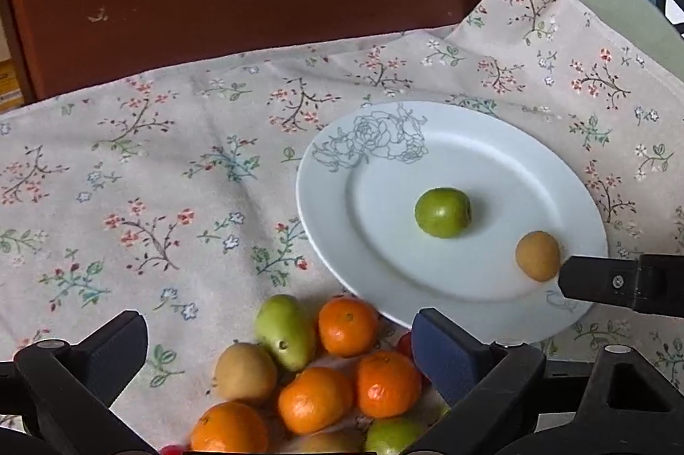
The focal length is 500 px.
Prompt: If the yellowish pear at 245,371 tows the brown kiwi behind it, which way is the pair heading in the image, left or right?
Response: left

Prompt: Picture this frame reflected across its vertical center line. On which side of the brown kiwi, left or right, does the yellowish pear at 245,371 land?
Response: right

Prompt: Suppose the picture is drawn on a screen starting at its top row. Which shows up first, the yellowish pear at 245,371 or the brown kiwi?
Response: the brown kiwi

